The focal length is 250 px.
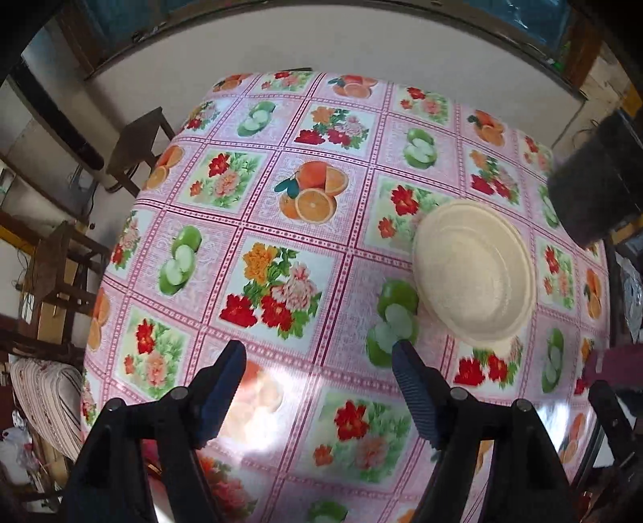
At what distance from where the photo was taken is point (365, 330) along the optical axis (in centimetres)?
22.6

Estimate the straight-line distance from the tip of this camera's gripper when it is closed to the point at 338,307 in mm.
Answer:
106

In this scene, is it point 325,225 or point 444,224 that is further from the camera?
point 325,225

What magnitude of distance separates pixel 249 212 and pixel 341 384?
208 mm

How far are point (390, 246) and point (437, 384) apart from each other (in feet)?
0.61

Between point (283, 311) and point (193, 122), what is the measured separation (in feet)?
1.16

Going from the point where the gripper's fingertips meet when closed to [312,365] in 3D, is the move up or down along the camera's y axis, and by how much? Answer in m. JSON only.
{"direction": "down", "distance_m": 0.048}

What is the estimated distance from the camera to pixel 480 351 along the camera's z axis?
21.0cm

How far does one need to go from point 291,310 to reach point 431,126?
33.7cm

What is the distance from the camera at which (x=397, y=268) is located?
9.54 inches

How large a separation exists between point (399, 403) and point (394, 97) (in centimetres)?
43.4

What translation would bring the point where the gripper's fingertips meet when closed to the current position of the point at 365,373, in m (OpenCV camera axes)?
(0.045, 0.055, 0.084)

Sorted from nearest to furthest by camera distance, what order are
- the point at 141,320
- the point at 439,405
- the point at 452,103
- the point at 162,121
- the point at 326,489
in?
the point at 439,405 < the point at 326,489 < the point at 141,320 < the point at 452,103 < the point at 162,121

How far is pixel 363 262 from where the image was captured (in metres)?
0.25

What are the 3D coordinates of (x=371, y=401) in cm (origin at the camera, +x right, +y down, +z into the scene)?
(5.1, 11.6, 20.7)

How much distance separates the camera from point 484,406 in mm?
63

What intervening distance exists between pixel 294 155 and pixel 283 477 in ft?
1.23

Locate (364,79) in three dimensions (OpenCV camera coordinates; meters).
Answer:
(0.084, -0.349, 0.329)

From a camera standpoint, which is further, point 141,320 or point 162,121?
point 162,121

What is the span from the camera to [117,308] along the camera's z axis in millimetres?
238

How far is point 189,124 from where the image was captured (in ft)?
1.06

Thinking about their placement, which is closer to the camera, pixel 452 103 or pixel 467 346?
pixel 467 346

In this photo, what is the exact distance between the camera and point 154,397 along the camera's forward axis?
0.21 m

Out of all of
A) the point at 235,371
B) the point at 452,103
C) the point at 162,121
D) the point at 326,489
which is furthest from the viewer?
the point at 162,121

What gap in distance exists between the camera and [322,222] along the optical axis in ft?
0.86

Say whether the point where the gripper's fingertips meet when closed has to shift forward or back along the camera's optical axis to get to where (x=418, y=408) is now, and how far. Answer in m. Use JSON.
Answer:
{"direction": "back", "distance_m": 0.051}

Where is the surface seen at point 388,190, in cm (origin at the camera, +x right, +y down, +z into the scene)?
(8.3, -10.2, 27.0)
